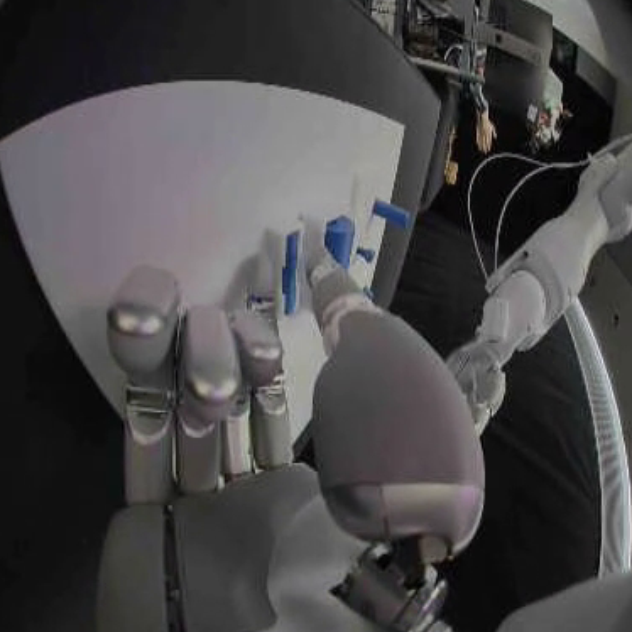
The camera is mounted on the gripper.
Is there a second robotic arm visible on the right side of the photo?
Yes, a pale robotic arm can be seen on the right.
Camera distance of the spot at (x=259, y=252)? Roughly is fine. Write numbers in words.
fourteen centimetres
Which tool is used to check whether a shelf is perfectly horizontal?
A spirit level
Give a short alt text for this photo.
Robot hand over a pale tabletop
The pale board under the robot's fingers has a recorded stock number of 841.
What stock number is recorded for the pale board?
841
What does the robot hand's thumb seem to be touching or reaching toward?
The thumb's tip is at or very near a small blue object on the pale surface.
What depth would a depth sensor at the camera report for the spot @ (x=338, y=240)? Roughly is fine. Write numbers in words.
sixteen centimetres
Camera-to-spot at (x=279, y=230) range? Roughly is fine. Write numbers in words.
fourteen centimetres
